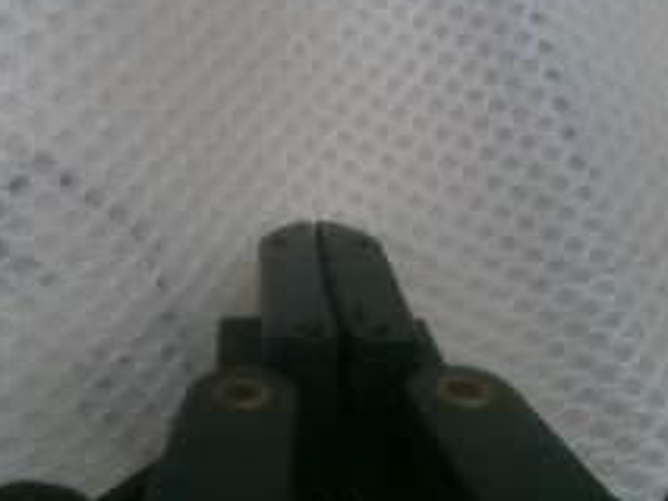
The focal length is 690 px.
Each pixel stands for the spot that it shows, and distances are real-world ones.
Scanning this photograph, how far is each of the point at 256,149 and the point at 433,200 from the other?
0.119 feet

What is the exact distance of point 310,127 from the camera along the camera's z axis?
0.14 meters

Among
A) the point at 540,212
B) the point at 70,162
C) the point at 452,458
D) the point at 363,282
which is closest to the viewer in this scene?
the point at 452,458

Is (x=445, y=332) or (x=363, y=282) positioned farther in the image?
(x=445, y=332)

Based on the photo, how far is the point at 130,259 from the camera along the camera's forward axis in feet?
0.33

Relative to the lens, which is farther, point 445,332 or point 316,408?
point 445,332

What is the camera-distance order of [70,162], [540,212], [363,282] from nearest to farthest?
1. [363,282]
2. [70,162]
3. [540,212]

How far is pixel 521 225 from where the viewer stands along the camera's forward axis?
0.14 metres

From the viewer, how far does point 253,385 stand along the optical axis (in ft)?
0.23

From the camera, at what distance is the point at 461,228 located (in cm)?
12.9

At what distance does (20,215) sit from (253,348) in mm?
51

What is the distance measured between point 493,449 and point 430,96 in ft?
0.30

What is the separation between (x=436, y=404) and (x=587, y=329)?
68mm

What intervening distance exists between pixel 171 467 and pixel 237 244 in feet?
0.19

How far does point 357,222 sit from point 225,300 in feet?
0.12

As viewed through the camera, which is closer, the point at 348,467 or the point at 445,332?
the point at 348,467

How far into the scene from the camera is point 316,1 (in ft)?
0.46

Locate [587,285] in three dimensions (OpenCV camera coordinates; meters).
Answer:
(0.045, 0.006, 0.130)

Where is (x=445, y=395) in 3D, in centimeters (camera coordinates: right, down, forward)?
(1.1, 1.5, 7.1)

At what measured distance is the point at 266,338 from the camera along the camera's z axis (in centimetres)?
7.6

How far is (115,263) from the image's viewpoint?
98 millimetres

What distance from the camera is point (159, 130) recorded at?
0.413 ft

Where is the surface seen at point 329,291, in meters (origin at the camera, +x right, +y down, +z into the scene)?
(-0.001, 0.005, 0.088)
